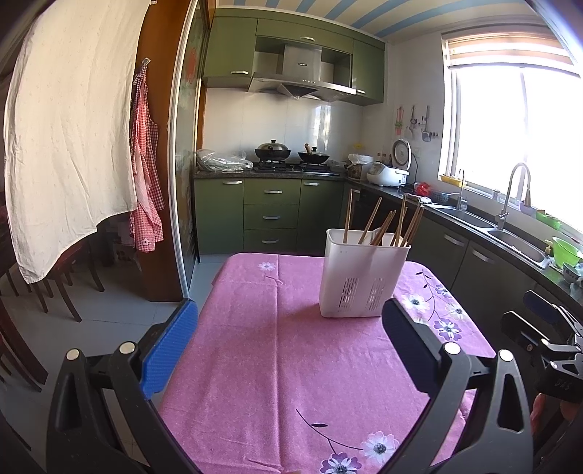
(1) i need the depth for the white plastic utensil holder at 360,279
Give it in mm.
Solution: Approximately 365 mm.
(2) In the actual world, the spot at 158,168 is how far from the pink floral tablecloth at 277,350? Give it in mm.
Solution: Approximately 1125 mm.
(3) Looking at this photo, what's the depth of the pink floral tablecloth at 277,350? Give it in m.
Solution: Approximately 0.326 m.
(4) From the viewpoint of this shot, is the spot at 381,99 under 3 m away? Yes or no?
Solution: Yes.
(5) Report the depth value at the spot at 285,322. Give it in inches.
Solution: Approximately 15.3 in.
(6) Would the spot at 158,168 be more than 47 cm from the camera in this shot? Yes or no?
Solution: Yes.
